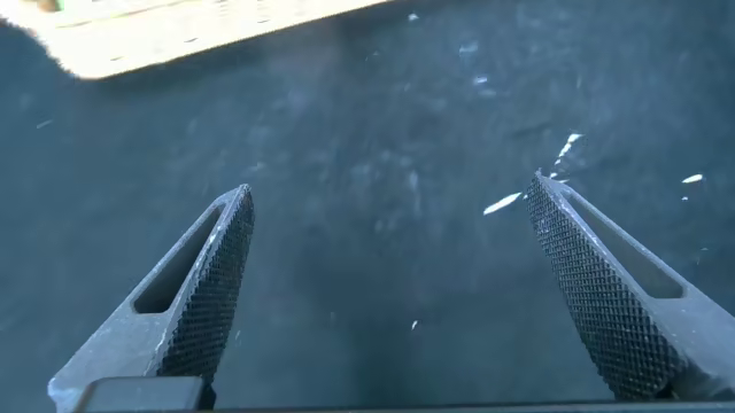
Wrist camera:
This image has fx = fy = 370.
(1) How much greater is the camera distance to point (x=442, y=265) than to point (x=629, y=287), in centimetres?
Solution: 23.7 cm.
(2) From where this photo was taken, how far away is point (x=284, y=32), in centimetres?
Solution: 33.4 cm.
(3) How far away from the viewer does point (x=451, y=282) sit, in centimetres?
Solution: 31.2 cm.
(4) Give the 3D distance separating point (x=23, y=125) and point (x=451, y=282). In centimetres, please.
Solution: 36.6 cm.
